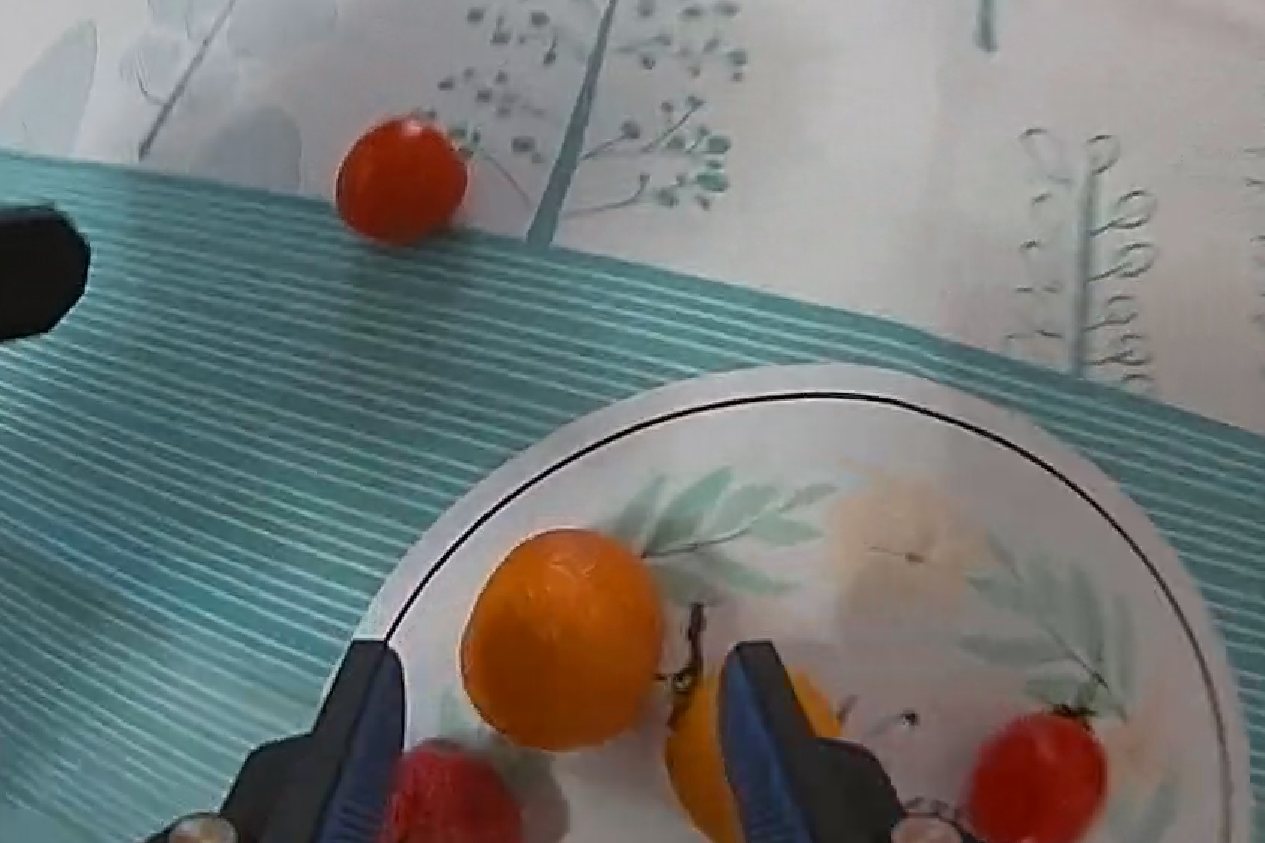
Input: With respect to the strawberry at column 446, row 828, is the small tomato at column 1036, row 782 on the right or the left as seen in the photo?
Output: Right.
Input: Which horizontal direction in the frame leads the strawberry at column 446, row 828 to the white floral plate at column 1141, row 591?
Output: Right.
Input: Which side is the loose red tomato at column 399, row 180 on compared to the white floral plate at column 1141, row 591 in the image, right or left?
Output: Left.
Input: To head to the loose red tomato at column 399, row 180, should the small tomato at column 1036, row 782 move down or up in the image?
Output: Up.
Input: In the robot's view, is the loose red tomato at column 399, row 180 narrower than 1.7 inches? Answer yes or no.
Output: Yes.
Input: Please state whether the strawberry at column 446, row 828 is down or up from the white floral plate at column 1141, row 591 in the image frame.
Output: Down.
